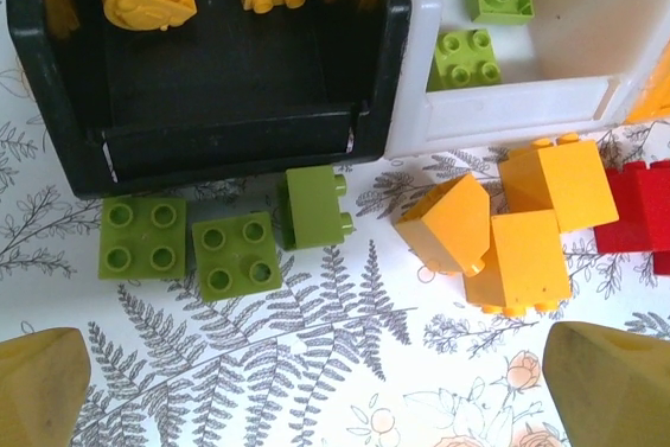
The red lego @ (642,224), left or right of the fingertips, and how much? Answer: Should be 15.2 cm right.
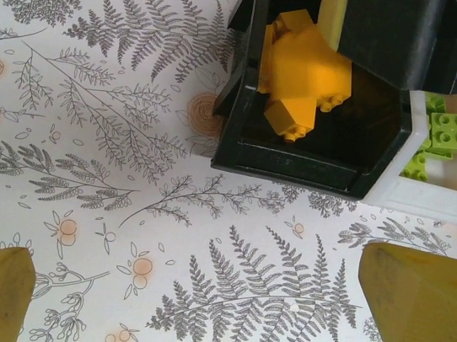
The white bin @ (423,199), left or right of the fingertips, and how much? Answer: Should be 17.5 cm right.
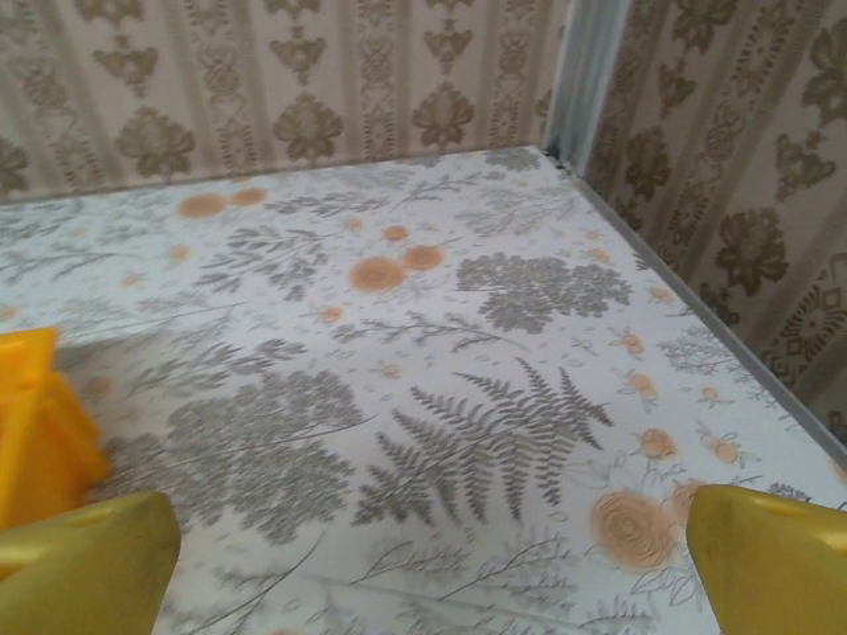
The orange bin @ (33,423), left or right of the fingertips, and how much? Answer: Should be 15.5 cm left.
